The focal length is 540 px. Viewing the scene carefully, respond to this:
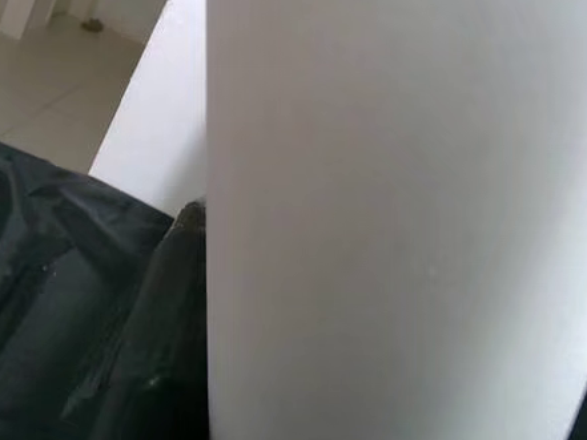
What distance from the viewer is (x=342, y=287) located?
5.4 centimetres

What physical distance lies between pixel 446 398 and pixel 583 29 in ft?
0.125

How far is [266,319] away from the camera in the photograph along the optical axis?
0.058 meters

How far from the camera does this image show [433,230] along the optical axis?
0.166ft

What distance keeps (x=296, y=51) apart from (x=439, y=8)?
0.043ft

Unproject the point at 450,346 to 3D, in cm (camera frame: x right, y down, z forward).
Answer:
(1.6, 1.3, 5.5)

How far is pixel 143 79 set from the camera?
0.531 metres

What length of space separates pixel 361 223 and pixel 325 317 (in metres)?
0.011

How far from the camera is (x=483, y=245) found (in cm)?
5.1

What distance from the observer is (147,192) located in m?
0.574

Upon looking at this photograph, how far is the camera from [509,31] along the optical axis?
0.045 meters

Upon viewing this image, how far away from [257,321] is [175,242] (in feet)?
0.090

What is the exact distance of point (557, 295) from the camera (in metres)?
0.054

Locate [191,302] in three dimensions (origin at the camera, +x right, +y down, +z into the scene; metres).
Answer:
(-0.012, 0.010, 0.065)

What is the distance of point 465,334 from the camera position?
0.054m

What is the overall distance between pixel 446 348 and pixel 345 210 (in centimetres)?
1.8

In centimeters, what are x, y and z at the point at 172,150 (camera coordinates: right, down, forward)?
(-12.6, -7.2, 55.9)

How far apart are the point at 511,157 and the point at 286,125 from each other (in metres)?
0.021
